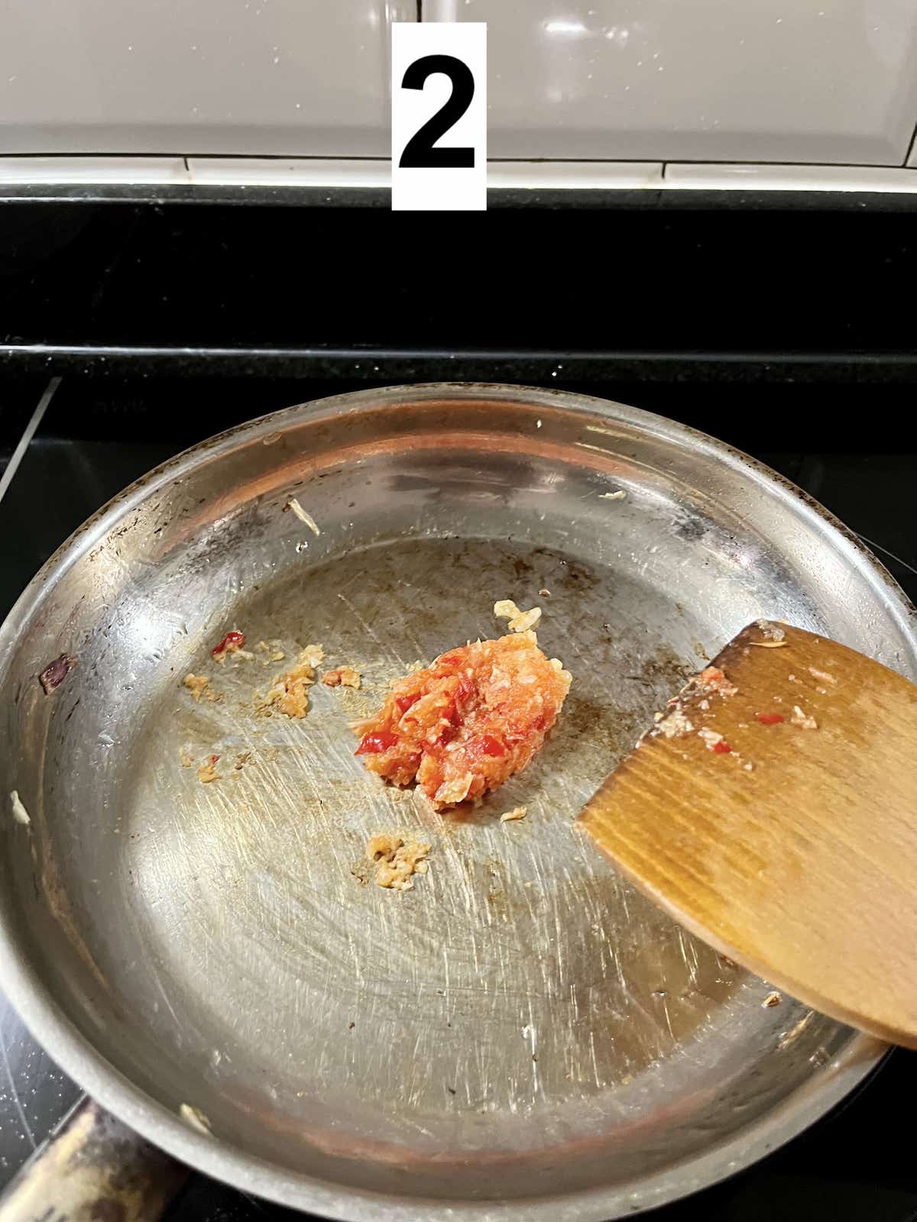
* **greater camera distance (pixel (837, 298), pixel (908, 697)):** Pixel (837, 298)
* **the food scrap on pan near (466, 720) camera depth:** 0.387 m
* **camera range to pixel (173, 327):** 0.485 m
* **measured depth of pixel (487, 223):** 0.458 m
